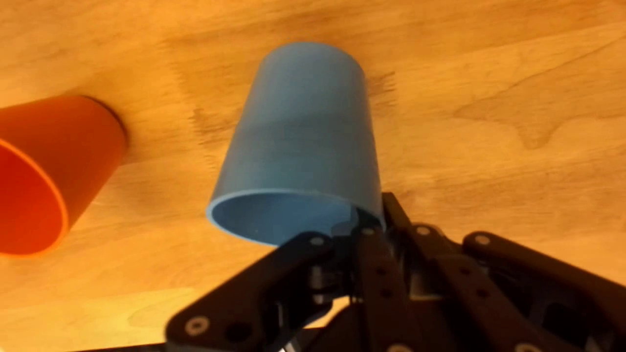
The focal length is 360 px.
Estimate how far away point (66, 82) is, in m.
0.233
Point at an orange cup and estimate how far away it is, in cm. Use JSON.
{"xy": [80, 142], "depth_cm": 20.2}
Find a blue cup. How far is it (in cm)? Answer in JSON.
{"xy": [302, 131], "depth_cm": 13.6}
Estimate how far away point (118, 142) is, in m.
0.236
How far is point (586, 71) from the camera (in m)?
0.210
